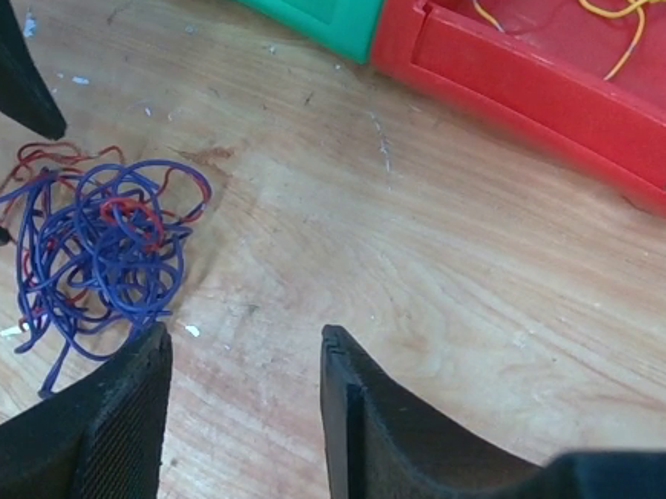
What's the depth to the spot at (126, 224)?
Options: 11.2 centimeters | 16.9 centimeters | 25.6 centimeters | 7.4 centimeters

25.6 centimeters

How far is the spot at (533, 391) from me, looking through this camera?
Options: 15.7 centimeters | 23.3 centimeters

23.3 centimeters

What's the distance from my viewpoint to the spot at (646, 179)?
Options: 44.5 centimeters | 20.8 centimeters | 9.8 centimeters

20.8 centimeters

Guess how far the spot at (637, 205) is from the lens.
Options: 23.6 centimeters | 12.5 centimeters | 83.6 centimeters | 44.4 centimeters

23.6 centimeters

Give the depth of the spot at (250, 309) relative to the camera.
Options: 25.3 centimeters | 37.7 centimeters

25.3 centimeters

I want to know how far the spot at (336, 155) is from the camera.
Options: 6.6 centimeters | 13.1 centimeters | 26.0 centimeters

26.0 centimeters

